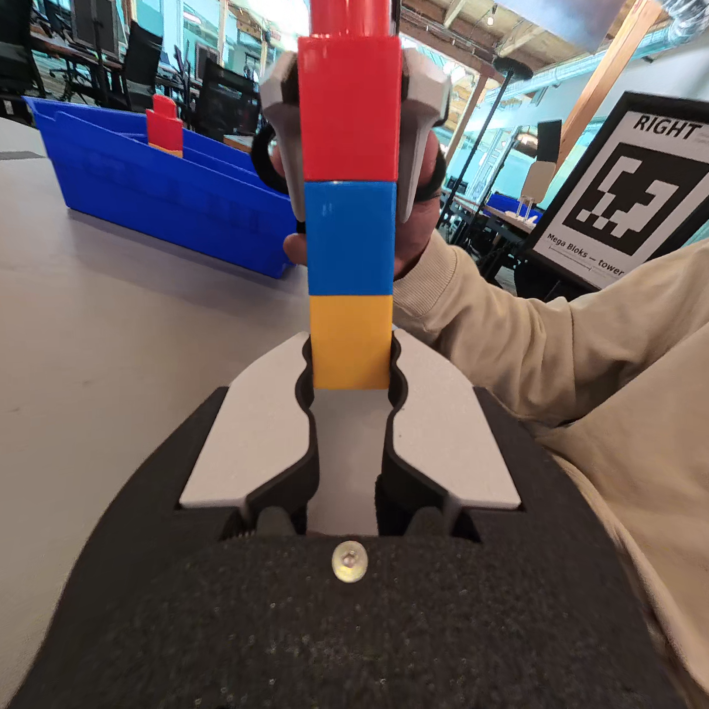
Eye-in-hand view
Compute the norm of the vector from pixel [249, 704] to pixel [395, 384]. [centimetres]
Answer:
About 7.8 centimetres
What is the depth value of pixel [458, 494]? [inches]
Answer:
About 2.5 inches
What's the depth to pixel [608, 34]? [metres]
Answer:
About 3.514 metres
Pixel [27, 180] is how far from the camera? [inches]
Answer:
About 15.1 inches
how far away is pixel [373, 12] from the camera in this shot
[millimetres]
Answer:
About 88 millimetres
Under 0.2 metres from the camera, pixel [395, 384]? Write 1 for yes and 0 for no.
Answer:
1
